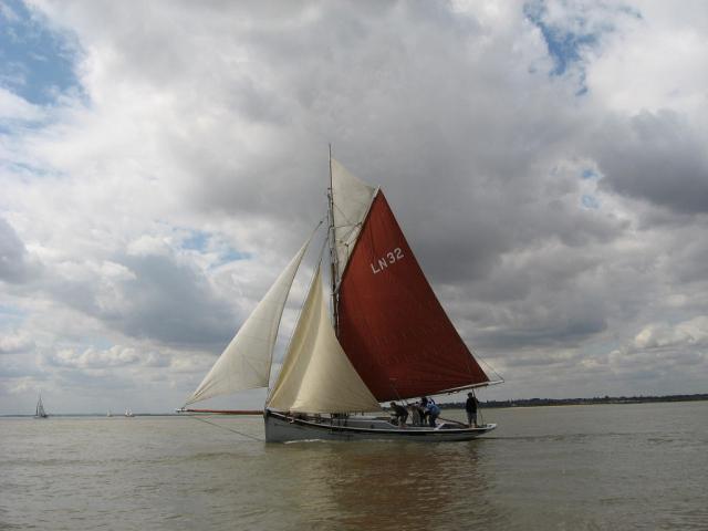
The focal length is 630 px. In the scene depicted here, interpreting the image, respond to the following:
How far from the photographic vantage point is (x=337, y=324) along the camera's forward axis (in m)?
41.8

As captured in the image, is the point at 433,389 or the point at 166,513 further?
the point at 433,389

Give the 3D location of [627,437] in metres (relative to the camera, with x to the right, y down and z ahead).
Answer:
(20.60, 12.94, 47.47)

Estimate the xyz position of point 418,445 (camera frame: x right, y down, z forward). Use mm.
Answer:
(3982, 11061, 38812)

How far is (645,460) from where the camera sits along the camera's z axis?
30.3 meters

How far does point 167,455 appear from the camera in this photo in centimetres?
4384

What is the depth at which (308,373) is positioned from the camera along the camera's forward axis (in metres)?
37.7

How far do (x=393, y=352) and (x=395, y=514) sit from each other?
896 inches

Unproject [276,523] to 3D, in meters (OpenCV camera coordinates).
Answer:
(-2.13, 7.04, 17.20)

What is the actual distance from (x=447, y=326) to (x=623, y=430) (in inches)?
1137

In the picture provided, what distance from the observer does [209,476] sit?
28422mm

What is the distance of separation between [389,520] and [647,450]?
2480cm

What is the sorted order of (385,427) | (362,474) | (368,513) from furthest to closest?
(385,427)
(362,474)
(368,513)

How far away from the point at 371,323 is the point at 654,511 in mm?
24377

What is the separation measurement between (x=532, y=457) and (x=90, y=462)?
27378 millimetres

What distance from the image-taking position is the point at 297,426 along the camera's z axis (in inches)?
1535

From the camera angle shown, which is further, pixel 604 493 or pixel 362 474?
pixel 362 474

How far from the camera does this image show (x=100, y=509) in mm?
21172

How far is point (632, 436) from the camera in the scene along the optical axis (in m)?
48.8

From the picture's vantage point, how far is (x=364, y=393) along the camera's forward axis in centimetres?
3794

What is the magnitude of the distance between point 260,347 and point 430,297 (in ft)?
36.7

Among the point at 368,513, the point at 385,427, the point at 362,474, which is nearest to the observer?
the point at 368,513

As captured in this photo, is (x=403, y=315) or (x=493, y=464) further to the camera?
(x=403, y=315)
